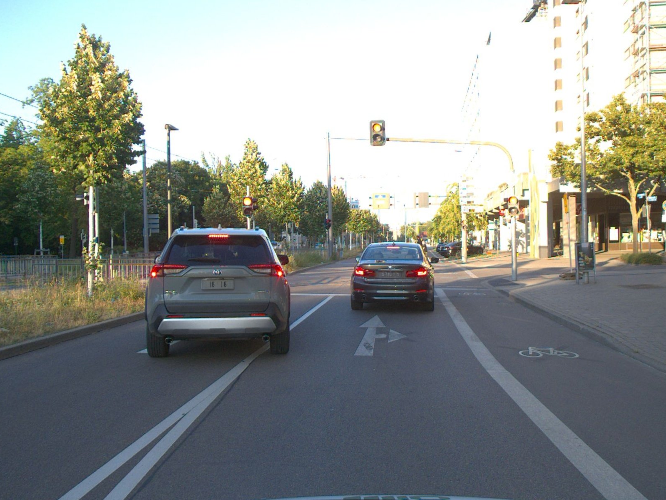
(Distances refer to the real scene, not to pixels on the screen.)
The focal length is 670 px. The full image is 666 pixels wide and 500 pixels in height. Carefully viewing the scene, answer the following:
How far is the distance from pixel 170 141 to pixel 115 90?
352 cm

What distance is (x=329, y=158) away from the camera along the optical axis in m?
54.7

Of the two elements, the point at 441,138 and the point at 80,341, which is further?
the point at 441,138

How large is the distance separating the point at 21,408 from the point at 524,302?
1276 centimetres

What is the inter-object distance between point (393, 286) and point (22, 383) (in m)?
8.25

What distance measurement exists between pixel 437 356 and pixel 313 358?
5.49 ft

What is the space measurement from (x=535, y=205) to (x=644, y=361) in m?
44.9

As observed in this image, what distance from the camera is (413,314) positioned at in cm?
1380

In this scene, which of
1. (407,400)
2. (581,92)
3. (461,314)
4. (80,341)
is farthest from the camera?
(581,92)

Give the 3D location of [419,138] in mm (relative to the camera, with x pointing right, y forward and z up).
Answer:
(3365, 26062, 4149)

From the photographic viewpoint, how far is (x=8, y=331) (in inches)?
399

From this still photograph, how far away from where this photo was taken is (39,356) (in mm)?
8867

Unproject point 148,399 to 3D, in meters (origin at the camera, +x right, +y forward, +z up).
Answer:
(-1.78, 6.57, -1.37)

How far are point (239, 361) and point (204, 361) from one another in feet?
1.46

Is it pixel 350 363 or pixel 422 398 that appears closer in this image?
pixel 422 398

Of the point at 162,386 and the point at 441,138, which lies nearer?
the point at 162,386

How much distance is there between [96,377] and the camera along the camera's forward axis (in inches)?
296

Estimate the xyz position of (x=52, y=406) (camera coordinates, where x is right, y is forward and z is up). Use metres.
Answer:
(-2.58, 6.31, -1.38)

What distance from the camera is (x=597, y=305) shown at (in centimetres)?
1368

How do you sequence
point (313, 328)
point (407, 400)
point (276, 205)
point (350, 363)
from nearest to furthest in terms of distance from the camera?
1. point (407, 400)
2. point (350, 363)
3. point (313, 328)
4. point (276, 205)

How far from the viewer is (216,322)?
8.07 m

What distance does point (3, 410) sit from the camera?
6.12 m

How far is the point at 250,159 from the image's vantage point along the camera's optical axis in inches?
1417
